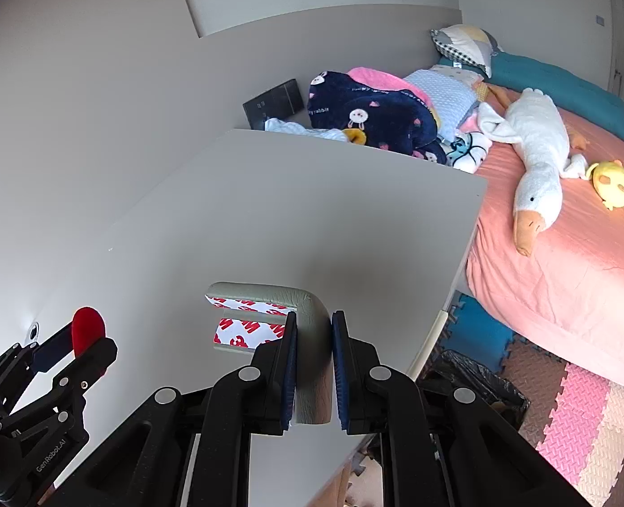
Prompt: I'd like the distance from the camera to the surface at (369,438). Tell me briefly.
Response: Around 15.9 cm.

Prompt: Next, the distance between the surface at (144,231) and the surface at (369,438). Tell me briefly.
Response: Straight line: 38.8 cm.

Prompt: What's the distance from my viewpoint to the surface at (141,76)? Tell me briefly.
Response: 33.1 cm, roughly.

